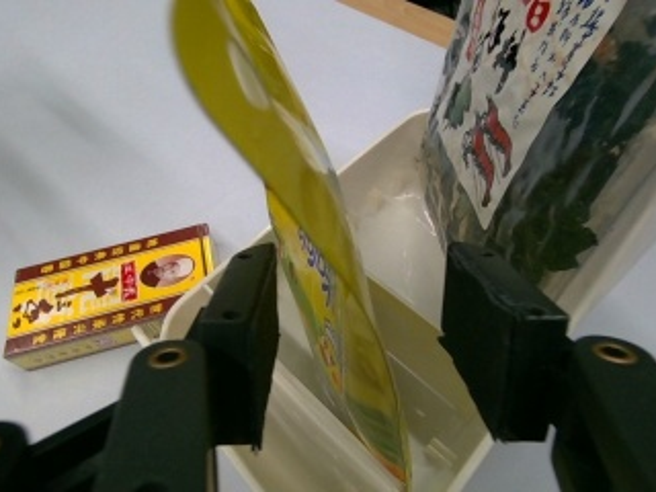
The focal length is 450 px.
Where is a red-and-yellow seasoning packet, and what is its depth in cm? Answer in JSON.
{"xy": [101, 292], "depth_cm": 26.0}
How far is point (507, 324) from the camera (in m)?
0.074
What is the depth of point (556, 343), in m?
0.072
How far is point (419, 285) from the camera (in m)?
0.273
